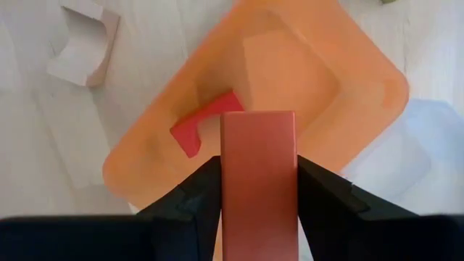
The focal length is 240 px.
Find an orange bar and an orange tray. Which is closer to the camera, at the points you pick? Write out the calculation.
Orange bar: pixel (258, 147), depth ≈ 9.2 cm
Orange tray: pixel (287, 51), depth ≈ 20.7 cm
Depths: 9.2 < 20.7
Answer: orange bar
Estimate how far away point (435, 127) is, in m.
0.228
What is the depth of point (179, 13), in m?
0.196
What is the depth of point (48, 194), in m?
0.233
